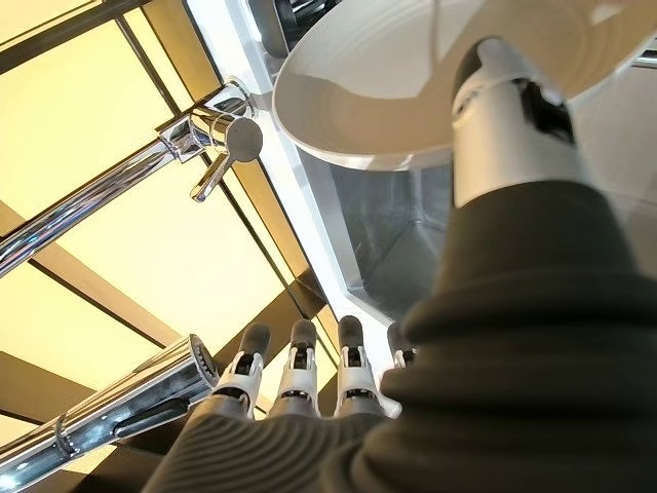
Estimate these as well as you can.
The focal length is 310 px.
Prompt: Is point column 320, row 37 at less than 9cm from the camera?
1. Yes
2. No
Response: 2.

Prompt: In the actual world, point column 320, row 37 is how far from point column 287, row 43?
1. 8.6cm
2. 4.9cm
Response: 1.

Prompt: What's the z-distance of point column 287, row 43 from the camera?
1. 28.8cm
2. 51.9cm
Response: 1.

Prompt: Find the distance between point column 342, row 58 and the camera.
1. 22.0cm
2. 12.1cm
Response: 1.

